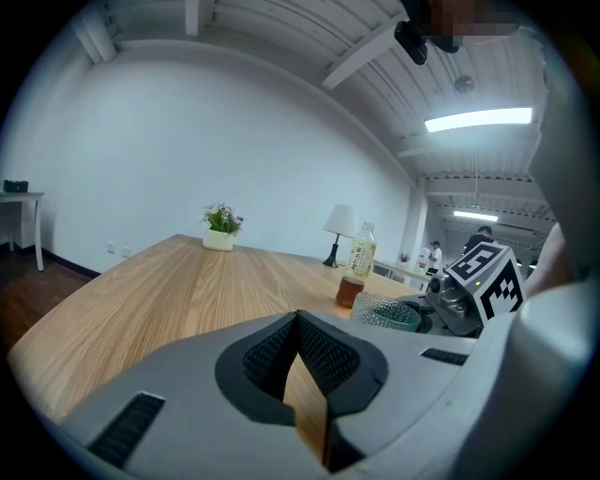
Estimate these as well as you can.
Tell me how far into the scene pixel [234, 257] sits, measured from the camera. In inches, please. 16.3 inches
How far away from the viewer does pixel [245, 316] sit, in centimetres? 17.7 centimetres
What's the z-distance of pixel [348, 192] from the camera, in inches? 56.6 inches
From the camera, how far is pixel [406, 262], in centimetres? 178.3 centimetres
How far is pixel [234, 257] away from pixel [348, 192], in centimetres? 136.7 centimetres
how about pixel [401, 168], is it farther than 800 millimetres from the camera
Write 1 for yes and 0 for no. 1
